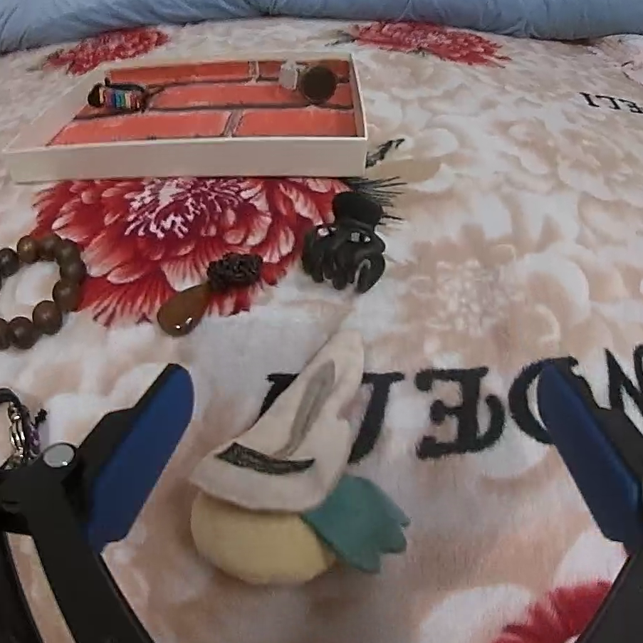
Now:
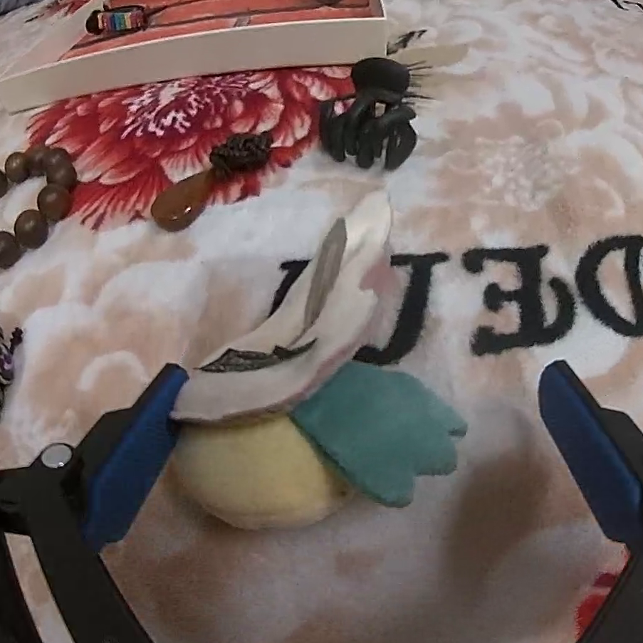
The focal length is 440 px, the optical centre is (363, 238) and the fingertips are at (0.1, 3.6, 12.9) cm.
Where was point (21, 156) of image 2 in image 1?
[31, 240]
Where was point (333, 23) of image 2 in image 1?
[317, 141]
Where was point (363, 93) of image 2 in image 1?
[341, 225]
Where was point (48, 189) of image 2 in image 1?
[62, 283]
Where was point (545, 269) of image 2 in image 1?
[484, 387]
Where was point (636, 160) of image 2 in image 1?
[579, 283]
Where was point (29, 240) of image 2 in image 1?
[45, 327]
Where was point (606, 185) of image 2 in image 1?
[546, 311]
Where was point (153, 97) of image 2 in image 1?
[153, 196]
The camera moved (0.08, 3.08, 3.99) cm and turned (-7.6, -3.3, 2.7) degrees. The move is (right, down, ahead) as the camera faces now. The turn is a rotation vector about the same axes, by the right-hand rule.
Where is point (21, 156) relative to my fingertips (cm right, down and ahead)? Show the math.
Match in image 1: (31, 240)
Lens distortion: too large to triangulate
Depth by eye ≈ 21.0 cm
Right of the camera ≈ -21.4 cm
Down from the camera ≈ -5.1 cm
From the fingertips = (right, down, depth) - fingertips = (-21.4, -5.1, 21.0) - (0.1, 3.6, 12.9) = (-21.5, -8.7, 8.1) cm
Between the fingers? no
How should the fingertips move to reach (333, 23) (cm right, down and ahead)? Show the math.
Match in image 1: (317, 141)
Lens distortion: too large to triangulate
Depth by eye ≈ 26.5 cm
Right of the camera ≈ -1.9 cm
Down from the camera ≈ -14.1 cm
From the fingertips = (right, down, depth) - fingertips = (-1.9, -14.1, 26.5) - (0.1, 3.6, 12.9) = (-2.0, -17.7, 13.6) cm
Between the fingers? no
